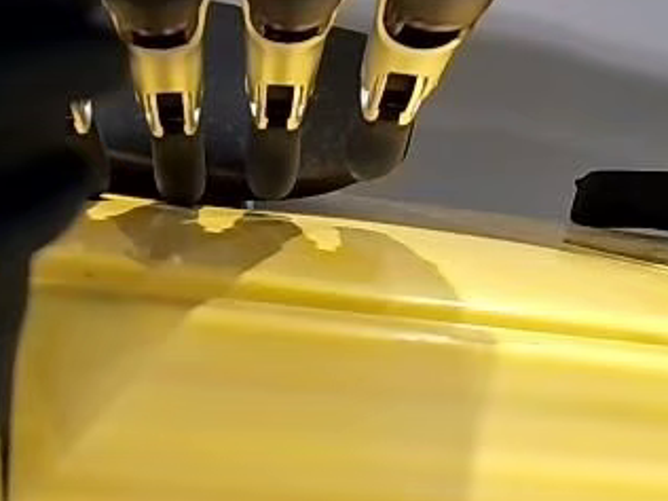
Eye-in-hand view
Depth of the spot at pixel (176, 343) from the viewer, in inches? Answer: Estimated at 3.6 in.
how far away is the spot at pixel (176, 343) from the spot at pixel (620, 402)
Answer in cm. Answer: About 6.8 cm, straight-line.
